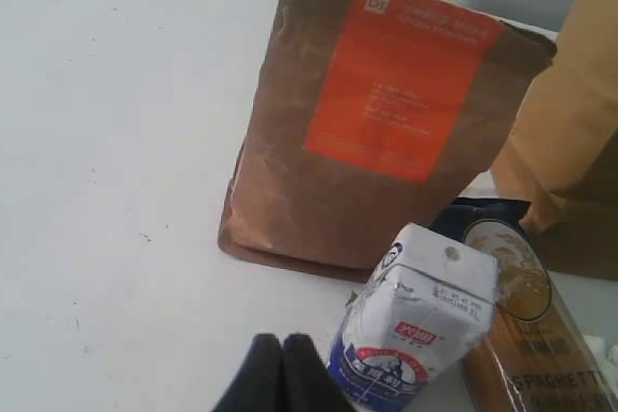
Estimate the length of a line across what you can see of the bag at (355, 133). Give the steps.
Real size ≈ 12.1 cm
Edges: (254, 105), (486, 169)
Size in the image = √((486 - 254)² + (169 - 105)²) = 241 px
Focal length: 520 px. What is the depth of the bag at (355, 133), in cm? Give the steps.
Depth = focal length × real size / size in the image = 520 × 12.1 / 241 = 26.1 cm
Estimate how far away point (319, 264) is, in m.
0.336
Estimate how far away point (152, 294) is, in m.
0.297
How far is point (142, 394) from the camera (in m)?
0.260
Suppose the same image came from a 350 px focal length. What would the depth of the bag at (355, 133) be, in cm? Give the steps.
Depth = focal length × real size / size in the image = 350 × 12.1 / 241 = 17.6 cm
